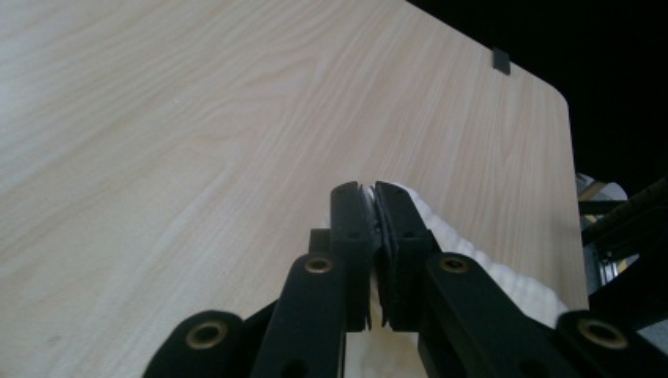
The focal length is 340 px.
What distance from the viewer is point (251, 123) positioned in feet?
0.68

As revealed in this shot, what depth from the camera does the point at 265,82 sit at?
23.1cm

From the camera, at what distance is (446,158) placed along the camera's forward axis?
24.7 cm

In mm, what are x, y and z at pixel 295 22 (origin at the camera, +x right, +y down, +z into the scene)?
(-32, -139, 283)

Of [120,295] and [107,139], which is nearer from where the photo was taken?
[120,295]

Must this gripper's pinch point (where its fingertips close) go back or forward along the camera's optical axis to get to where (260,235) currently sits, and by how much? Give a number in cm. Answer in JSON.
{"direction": "forward", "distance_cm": 5.6}

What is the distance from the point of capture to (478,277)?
0.215 ft

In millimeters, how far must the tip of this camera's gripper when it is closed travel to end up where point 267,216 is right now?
78

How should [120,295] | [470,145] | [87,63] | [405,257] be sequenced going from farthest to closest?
1. [470,145]
2. [87,63]
3. [120,295]
4. [405,257]

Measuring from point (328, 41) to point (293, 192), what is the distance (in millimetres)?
158

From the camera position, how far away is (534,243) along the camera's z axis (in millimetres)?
228

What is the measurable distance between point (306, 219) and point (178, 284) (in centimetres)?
6.7

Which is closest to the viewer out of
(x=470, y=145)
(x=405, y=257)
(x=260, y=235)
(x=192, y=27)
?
(x=405, y=257)

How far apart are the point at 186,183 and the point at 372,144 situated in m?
0.12

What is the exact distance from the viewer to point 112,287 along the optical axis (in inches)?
5.30

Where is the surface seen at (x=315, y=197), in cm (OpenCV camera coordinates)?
(-1.0, 0.5, 19.1)

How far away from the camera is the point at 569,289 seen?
0.21m

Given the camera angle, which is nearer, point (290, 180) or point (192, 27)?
point (290, 180)

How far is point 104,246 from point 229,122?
9.3 cm

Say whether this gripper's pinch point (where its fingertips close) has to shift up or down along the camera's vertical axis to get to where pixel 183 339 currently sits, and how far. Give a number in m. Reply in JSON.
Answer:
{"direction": "down", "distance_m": 0.021}

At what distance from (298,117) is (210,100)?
55 millimetres

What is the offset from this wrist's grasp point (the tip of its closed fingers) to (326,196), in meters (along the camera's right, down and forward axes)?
(-0.014, 0.002, 0.082)

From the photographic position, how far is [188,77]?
21.0 centimetres

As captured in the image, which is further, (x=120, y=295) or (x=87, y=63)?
(x=87, y=63)

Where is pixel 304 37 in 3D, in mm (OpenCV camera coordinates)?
(-24, -123, 276)

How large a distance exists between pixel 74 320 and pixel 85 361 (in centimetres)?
1.6

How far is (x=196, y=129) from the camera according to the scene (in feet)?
0.62
